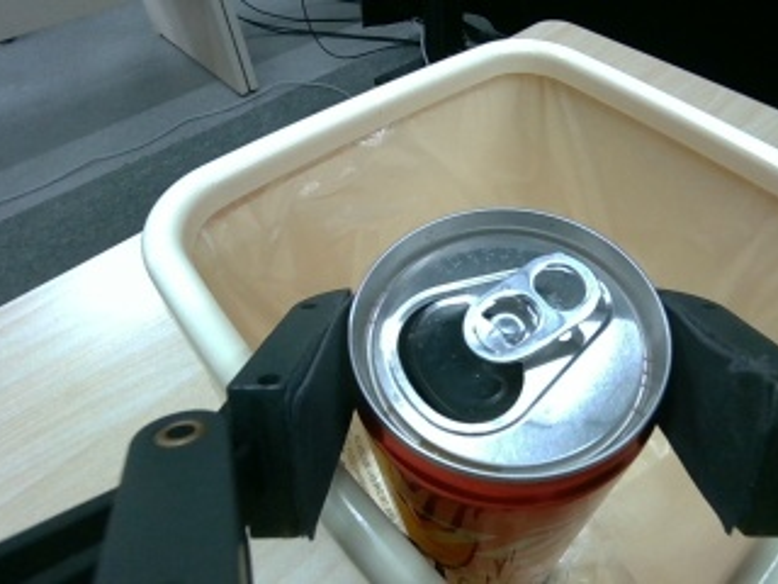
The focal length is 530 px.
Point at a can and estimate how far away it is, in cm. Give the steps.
Position in the image: (509, 332)
Opposite edges: (363, 420), (668, 369)
Size in pixels = √((668 − 363)² + (420 − 369)²) = 309 px
Physical size ≈ 5.0 cm
Distance from the camera = focal length × physical size / size in pixels = 530 × 5.0 / 309 = 8.6 cm
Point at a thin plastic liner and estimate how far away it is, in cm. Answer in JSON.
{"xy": [516, 144], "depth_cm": 21.2}
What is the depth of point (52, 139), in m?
1.400
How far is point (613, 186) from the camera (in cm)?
19.9
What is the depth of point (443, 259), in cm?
9.9
